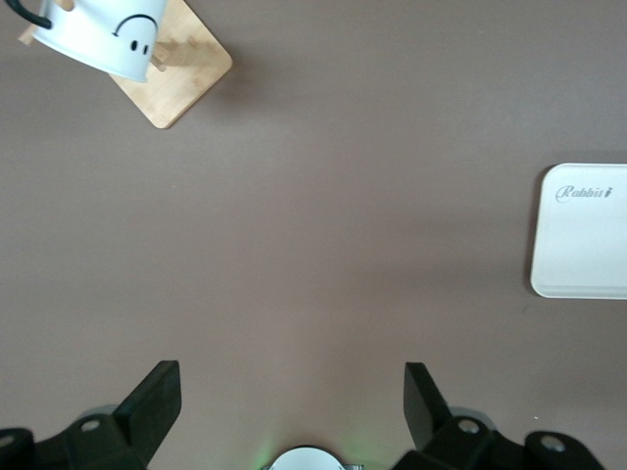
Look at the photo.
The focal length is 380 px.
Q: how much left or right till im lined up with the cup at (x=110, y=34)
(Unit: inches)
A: 6.4 inches left, approximately.
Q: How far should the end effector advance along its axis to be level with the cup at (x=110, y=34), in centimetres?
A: 17.2 centimetres in the pointing direction.
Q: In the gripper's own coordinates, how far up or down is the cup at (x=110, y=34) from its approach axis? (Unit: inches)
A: You'd move 8.7 inches up.
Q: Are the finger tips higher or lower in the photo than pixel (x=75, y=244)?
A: The finger tips are lower in the photo.
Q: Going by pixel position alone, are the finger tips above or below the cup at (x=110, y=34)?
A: The finger tips appear below the cup at (x=110, y=34) in the 2D image.
